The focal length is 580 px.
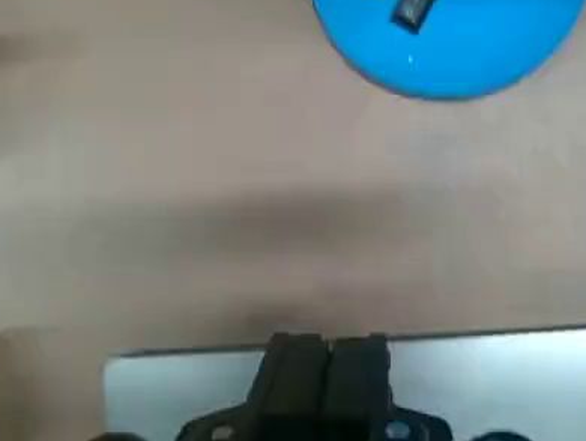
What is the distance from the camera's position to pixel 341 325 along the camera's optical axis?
0.989ft

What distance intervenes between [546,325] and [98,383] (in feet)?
0.778

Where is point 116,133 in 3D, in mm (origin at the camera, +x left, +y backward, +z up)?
(93, -320, 47)

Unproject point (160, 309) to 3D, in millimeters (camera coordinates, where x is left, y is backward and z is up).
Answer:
(69, -321, -46)

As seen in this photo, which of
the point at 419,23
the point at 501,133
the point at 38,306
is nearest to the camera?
the point at 419,23

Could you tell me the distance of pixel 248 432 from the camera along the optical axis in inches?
4.16

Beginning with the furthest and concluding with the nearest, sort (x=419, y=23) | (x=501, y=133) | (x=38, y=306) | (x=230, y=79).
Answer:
(x=38, y=306) → (x=230, y=79) → (x=501, y=133) → (x=419, y=23)

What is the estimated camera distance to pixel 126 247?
0.323m

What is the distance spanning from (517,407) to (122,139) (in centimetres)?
24.6

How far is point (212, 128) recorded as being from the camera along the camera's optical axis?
309 mm

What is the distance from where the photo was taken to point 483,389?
0.935 feet

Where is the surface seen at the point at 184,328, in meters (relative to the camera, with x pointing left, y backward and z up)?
(0.056, -0.319, -0.056)

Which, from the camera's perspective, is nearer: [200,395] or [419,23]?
[419,23]

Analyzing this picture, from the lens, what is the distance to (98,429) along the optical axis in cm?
33.2

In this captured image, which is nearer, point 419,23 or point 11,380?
point 419,23

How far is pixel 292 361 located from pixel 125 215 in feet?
0.692

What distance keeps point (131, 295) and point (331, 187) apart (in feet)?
0.399

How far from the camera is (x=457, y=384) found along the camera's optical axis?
0.287 metres

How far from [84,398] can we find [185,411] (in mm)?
58

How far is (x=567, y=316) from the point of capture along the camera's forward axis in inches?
10.95

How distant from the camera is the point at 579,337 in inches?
10.78

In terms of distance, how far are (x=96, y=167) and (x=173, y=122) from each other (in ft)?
0.160
